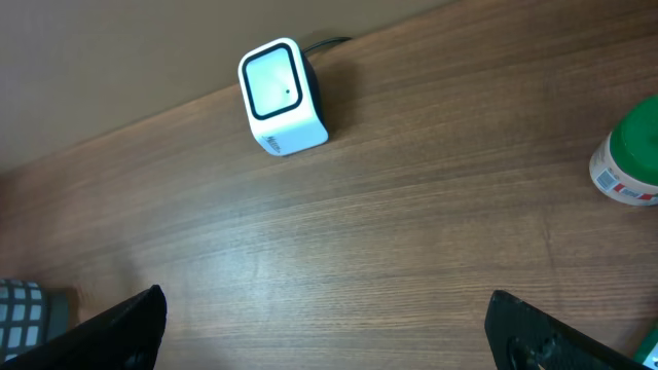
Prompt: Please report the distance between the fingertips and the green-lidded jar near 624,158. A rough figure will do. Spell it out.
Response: eleven inches

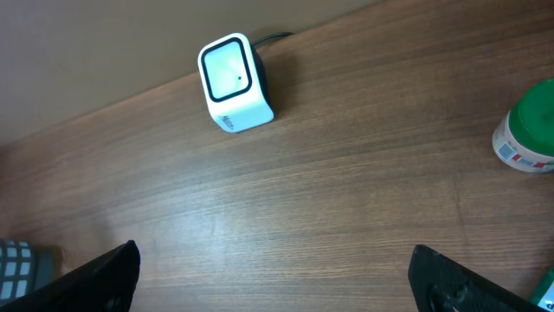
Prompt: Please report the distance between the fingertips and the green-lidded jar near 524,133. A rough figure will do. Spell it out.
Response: eleven inches

